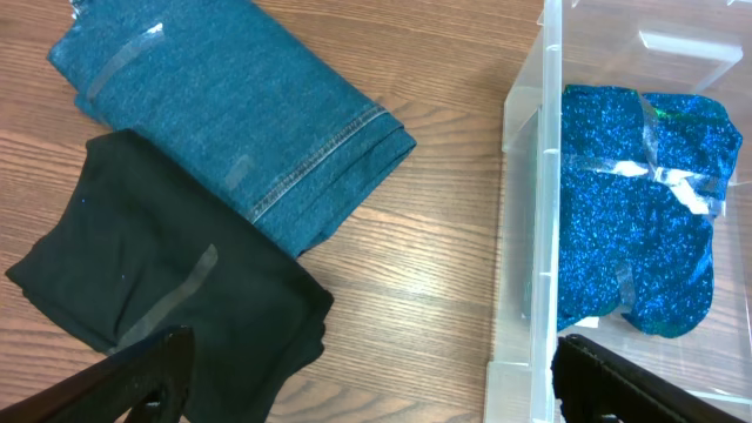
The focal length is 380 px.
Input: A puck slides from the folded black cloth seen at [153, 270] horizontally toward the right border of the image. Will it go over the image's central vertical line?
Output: yes
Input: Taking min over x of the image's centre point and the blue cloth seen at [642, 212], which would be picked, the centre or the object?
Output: the centre
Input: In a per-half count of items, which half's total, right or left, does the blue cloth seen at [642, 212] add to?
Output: right
